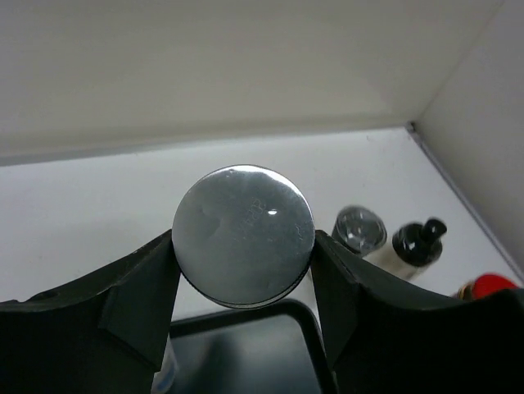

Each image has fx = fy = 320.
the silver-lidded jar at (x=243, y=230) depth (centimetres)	12.7
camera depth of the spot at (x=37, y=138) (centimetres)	52.0
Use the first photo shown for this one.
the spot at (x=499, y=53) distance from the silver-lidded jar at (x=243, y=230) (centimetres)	68.1
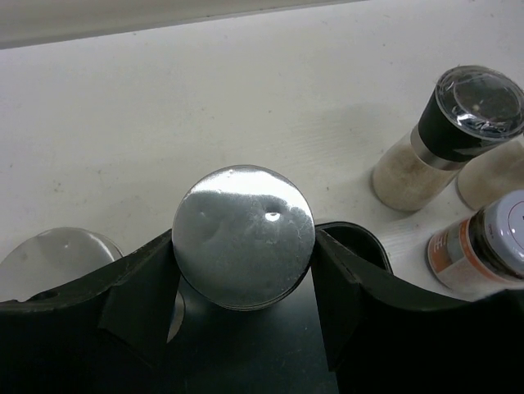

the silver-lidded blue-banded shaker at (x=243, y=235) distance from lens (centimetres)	12.7
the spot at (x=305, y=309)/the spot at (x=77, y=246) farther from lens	spot at (x=305, y=309)
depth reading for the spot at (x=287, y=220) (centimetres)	12.9
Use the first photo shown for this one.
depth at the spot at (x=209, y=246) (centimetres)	12.7
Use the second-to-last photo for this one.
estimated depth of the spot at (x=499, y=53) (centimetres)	56.7
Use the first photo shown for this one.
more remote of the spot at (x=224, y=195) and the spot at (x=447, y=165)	spot at (x=447, y=165)
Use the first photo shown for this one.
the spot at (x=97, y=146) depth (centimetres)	54.7
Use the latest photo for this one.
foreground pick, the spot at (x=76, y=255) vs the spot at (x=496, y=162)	spot at (x=76, y=255)
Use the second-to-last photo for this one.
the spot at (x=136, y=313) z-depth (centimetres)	9.4
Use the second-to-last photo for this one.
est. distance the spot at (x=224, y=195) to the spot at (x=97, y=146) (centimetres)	49.8
